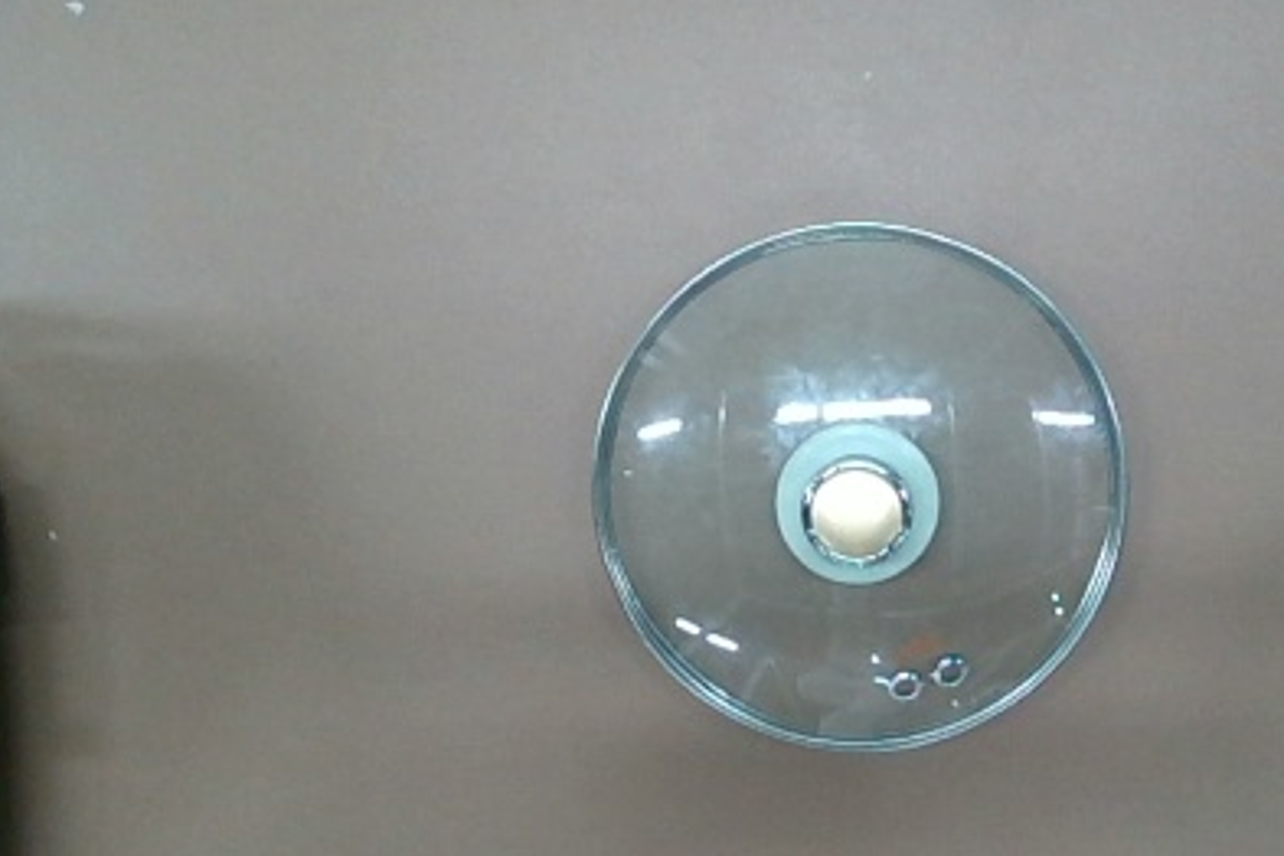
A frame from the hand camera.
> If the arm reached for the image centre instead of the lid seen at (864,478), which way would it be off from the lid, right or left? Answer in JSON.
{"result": "left"}
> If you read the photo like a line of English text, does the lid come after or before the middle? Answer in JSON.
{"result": "after"}
